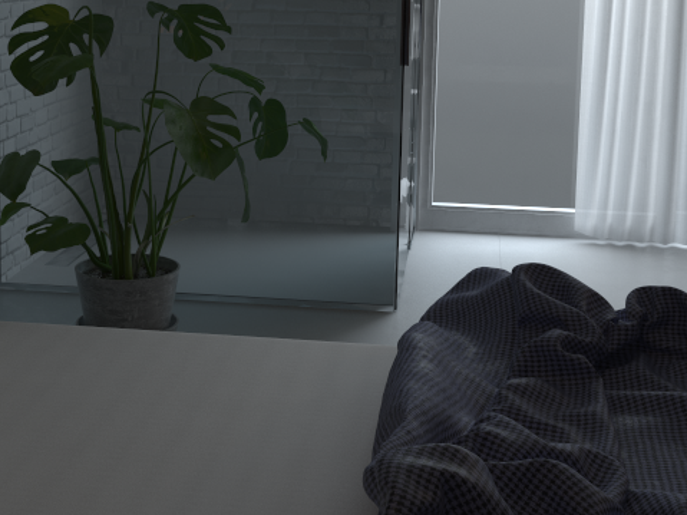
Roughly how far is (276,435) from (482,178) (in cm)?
343

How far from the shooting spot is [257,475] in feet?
6.54

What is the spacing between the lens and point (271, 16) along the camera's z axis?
4.12m

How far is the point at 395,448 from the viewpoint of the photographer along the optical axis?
1561 mm

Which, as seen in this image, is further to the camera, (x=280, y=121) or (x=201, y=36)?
(x=201, y=36)

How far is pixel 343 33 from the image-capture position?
411cm

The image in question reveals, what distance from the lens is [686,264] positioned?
5.03 meters

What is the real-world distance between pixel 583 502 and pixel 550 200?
3.94 metres

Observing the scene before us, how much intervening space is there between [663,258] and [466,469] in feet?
12.5

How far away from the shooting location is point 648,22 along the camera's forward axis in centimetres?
511

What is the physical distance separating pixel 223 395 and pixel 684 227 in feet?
11.1

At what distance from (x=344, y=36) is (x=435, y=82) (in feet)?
4.15

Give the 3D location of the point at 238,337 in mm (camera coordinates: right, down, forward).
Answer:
(-215, 162, 2627)

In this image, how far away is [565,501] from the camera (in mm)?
1593

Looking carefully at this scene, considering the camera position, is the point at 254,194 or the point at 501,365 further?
the point at 254,194

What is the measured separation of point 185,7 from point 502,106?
6.81ft

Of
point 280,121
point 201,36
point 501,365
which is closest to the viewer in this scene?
point 501,365

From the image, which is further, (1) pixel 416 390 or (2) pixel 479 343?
(2) pixel 479 343

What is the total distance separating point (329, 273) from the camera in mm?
4315

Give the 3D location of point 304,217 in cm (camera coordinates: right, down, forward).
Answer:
(-13, -14, 428)

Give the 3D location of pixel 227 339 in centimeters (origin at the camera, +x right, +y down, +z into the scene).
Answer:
(-24, 16, 262)

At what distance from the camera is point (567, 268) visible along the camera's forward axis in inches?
194

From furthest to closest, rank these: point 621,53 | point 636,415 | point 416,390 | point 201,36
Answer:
point 621,53
point 201,36
point 636,415
point 416,390
